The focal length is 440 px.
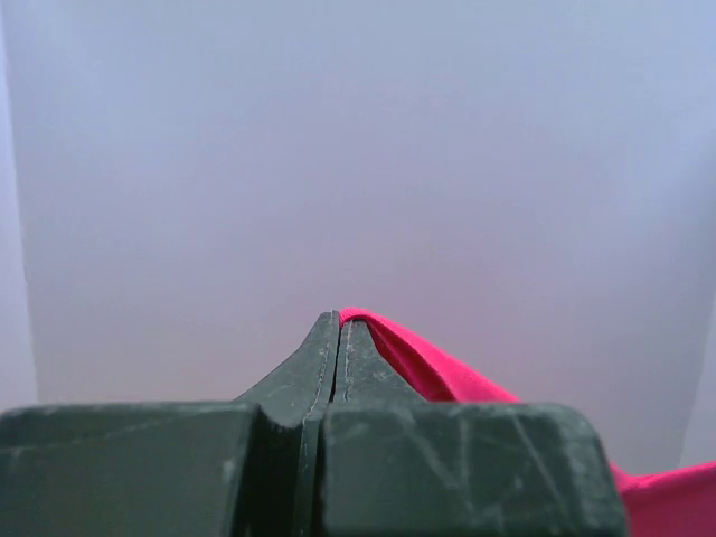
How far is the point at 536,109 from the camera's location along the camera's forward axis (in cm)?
69.9

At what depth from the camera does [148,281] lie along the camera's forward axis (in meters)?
0.63

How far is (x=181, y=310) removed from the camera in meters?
0.65

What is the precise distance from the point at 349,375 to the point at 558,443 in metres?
0.06

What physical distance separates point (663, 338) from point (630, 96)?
46.8 cm

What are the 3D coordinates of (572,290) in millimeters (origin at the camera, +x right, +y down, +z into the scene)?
(382, 28, 787)

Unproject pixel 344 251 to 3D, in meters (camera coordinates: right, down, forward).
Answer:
(-0.027, -0.037, 0.681)

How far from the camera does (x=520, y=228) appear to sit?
73.9cm

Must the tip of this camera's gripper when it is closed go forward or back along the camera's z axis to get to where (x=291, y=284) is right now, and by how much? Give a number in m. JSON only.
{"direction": "forward", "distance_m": 0.526}

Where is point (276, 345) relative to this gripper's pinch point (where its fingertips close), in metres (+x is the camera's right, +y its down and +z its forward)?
(-0.127, 0.095, 0.542)

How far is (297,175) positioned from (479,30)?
0.35 meters

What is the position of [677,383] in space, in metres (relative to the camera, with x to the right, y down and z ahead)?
(0.651, 0.223, 0.890)

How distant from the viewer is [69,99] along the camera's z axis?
0.56 m

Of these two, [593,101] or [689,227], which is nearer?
[593,101]

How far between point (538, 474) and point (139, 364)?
2.361 feet

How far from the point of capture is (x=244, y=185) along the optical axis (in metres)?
0.63

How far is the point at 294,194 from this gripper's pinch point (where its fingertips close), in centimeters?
52.4

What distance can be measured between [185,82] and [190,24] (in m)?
0.07

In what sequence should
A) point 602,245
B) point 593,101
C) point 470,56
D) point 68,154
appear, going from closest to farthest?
point 68,154 → point 470,56 → point 593,101 → point 602,245

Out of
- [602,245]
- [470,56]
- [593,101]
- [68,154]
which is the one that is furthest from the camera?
[602,245]

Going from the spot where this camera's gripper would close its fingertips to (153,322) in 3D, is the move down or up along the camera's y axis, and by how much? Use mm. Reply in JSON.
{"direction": "down", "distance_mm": 55}

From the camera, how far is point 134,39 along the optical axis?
56.1 cm

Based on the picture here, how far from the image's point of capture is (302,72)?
613 millimetres

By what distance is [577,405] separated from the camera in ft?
2.79

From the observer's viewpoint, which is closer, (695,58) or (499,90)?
(499,90)

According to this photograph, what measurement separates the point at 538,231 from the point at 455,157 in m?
0.20

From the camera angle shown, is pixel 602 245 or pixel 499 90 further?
pixel 602 245
